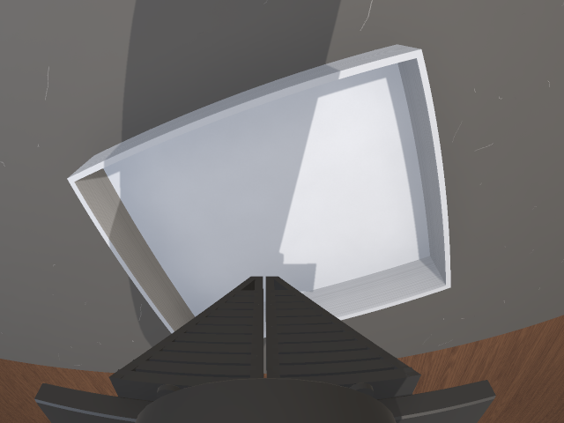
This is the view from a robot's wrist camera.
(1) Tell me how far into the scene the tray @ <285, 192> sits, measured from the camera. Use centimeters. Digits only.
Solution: 21.3
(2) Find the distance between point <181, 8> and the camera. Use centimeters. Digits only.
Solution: 16.0
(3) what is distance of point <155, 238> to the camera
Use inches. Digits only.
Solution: 9.0
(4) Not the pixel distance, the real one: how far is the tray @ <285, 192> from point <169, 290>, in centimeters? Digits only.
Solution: 11.3
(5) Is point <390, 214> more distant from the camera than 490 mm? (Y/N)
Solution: N
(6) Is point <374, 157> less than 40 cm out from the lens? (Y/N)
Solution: Y
